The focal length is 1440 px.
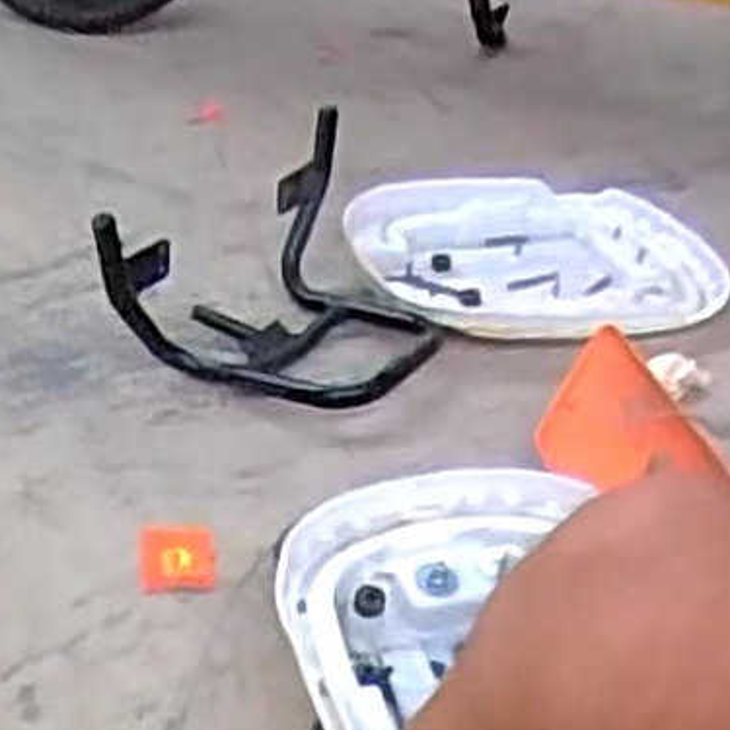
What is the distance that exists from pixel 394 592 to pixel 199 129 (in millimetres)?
903

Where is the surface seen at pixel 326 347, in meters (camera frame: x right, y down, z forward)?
(-0.034, -0.015, 1.257)

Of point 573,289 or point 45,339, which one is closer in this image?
point 45,339

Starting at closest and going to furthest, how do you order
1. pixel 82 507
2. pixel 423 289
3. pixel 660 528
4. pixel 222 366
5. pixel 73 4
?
pixel 660 528
pixel 82 507
pixel 222 366
pixel 423 289
pixel 73 4

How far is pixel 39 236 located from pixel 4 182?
10.9cm

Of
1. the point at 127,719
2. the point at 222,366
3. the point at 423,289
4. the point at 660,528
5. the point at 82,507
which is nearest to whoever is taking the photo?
the point at 660,528

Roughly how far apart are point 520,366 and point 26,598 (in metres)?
0.511

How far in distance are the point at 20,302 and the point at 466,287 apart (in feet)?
1.375

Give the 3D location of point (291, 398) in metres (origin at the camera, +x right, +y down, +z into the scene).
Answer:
(-0.061, 0.027, 1.177)

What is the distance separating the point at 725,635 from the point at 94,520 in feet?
2.483

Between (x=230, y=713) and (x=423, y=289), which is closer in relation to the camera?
(x=230, y=713)

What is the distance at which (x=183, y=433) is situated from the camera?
112.4 cm

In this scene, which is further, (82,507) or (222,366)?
(222,366)

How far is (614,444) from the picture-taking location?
1134 millimetres

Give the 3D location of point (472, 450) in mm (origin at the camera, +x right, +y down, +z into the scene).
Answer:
(89, 72, 1201)

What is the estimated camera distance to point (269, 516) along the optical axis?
1.043m

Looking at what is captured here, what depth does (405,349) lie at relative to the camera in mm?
1250

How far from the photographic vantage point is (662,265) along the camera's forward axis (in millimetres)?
1433

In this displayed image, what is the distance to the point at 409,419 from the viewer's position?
3.887 feet

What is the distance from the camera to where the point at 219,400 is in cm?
116.3

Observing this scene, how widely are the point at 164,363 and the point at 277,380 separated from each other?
0.095 metres

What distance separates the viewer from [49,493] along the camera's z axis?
1052 millimetres

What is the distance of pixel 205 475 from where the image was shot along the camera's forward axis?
107.9cm
